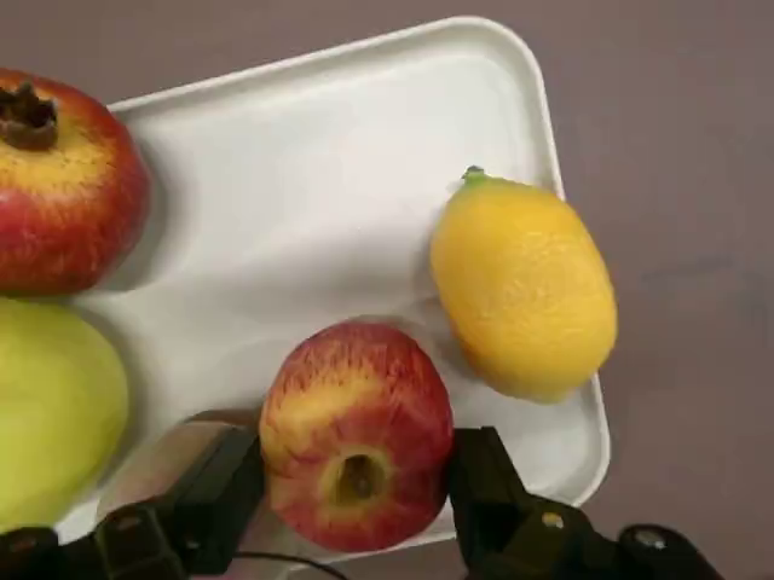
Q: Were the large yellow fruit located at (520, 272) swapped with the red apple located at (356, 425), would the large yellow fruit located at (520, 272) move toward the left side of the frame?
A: Yes
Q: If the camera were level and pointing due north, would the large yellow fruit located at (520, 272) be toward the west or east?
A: East
